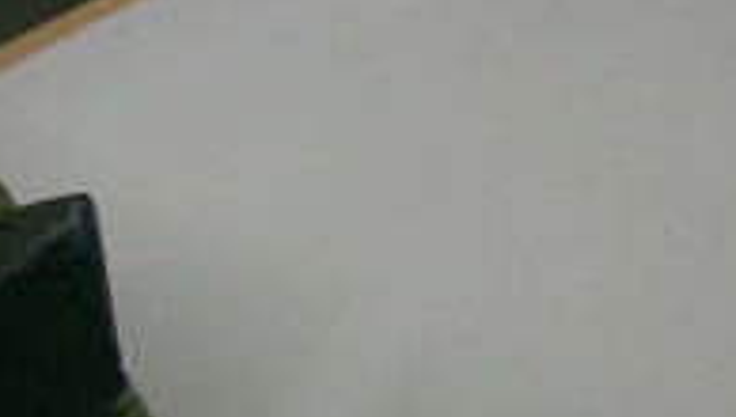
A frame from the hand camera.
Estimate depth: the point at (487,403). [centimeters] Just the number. 19.1
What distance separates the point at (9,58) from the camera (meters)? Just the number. 0.512
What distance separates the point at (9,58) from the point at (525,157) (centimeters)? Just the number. 36.5
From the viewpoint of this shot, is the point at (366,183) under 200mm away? nope
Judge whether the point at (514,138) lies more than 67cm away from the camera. nope
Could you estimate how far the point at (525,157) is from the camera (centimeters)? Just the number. 27.0
